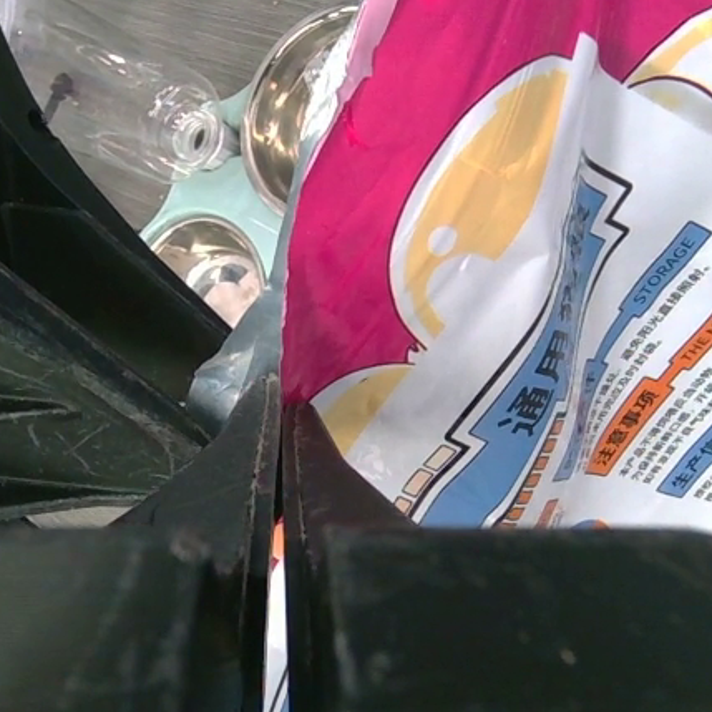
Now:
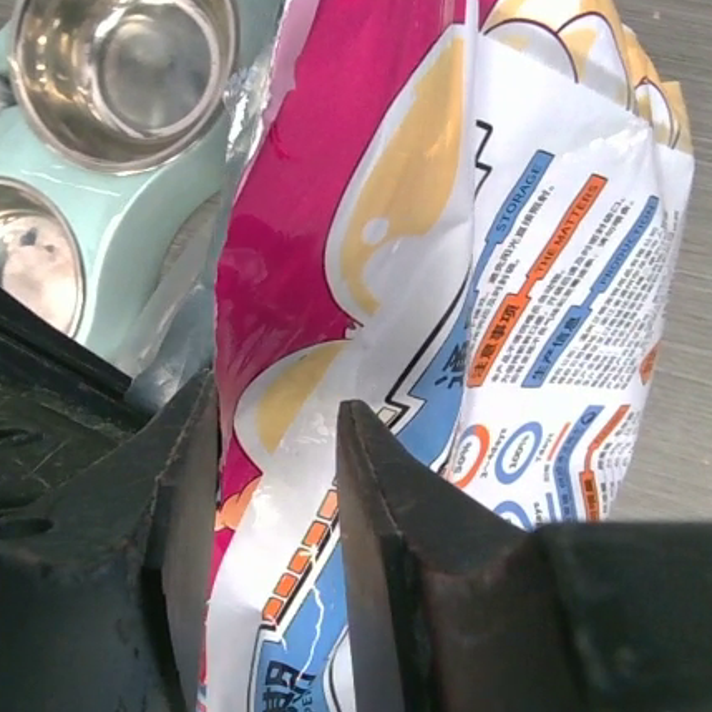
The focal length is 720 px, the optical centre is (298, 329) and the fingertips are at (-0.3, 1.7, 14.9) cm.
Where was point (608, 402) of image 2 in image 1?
out of view
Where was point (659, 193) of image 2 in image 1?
out of view
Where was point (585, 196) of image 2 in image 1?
out of view
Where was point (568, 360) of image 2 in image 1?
out of view
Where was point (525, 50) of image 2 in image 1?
[676, 110]
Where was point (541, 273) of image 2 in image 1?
[689, 362]
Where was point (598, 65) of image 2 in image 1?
out of view
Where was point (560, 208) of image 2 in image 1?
out of view
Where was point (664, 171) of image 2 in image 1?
out of view
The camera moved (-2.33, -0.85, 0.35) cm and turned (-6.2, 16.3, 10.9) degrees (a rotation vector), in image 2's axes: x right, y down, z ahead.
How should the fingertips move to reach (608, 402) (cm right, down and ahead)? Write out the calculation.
In image 1: out of view, so can't triangulate
Depth ≈ 26.1 cm
Right of the camera = (x − centre x) × depth ÷ focal length = (608 − 298) × 26.1 ÷ 720 = 11.2 cm
Down from the camera = (y − centre y) × depth ÷ focal length = (402 − 329) × 26.1 ÷ 720 = 2.6 cm
Offset = (right, down, depth) − fingertips = (11.2, 2.6, 26.1) − (-0.3, 1.7, 14.9) = (11.5, 0.9, 11.2) cm
Between the fingers? no
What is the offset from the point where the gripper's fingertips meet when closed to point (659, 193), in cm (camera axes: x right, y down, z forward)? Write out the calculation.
In image 1: out of view, so can't triangulate
Depth ≈ 21.1 cm
Right of the camera = (x − centre x) × depth ÷ focal length = (659 − 298) × 21.1 ÷ 720 = 10.6 cm
Down from the camera = (y − centre y) × depth ÷ focal length = (193 − 329) × 21.1 ÷ 720 = -4.0 cm
Offset = (right, down, depth) − fingertips = (10.6, -4.0, 21.1) − (-0.3, 1.7, 14.9) = (10.9, -5.7, 6.2) cm
Between the fingers? no
